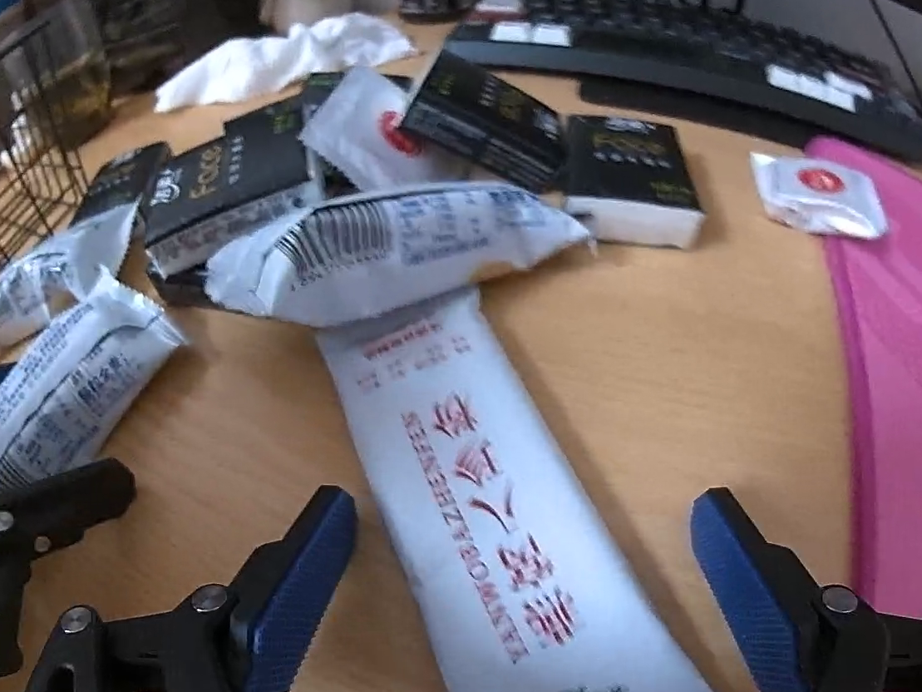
**How far should the jaws open to grab the pale printed plastic packet @ (358, 256)?**
31 mm.

**Okay, the white sachet @ (354, 132) versus the pale printed plastic packet @ (358, 256): which one's closer to the camera?**
The pale printed plastic packet.

